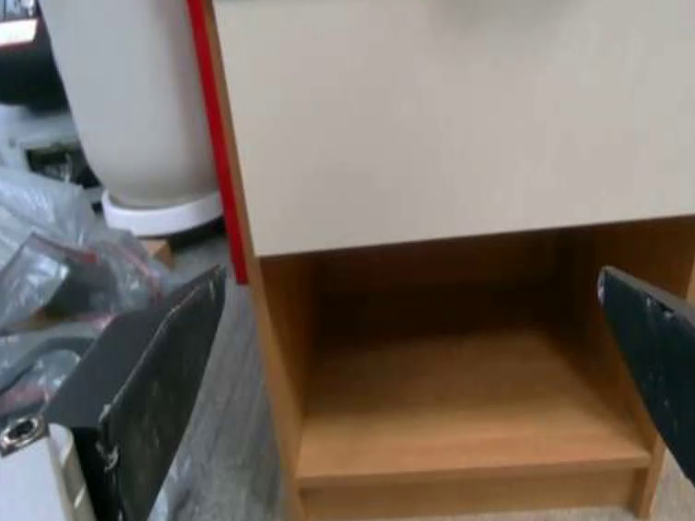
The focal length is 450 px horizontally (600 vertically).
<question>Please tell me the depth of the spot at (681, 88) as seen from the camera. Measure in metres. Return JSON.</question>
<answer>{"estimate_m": 0.303}</answer>
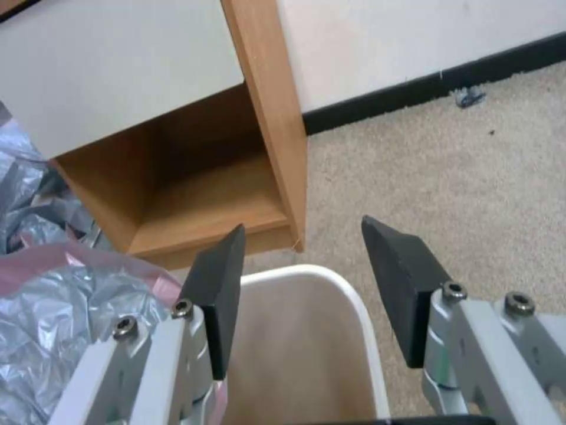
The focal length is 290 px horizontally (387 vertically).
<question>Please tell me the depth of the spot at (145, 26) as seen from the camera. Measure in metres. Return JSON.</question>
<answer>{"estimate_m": 0.374}</answer>
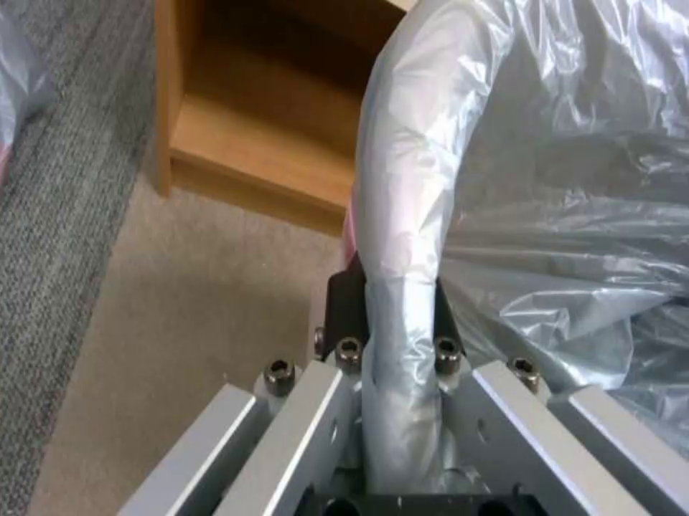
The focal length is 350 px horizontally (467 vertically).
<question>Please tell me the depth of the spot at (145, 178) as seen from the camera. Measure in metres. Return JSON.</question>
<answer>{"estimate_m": 0.451}</answer>
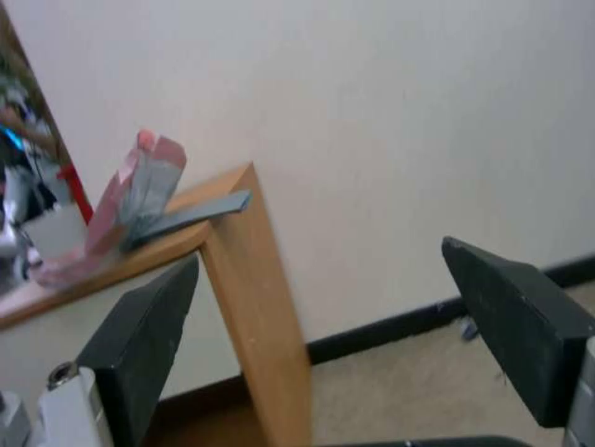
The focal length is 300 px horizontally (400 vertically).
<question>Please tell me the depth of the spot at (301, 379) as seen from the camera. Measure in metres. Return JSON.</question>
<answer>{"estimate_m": 0.702}</answer>
